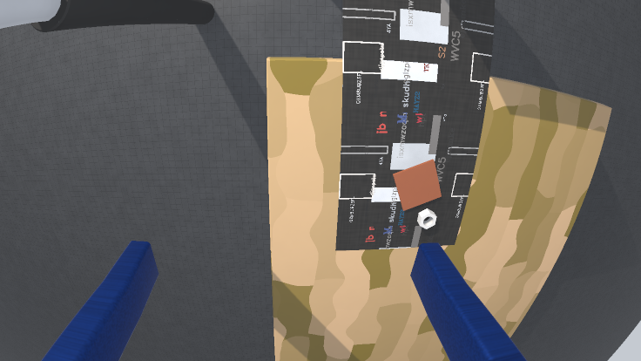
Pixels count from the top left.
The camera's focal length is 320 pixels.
which direction should the robot hand go, and how much, to face pixel (x=391, y=64) straight on
[centimetres]
13.1 to the right, then 5.0 up
which direction should the robot hand go, and how much, to face pixel (x=365, y=84) straight on
[centimetres]
10.0 to the right, then 2.2 up
I need to line up with the tile. How far sideways (centimetres)?
18.9 to the right
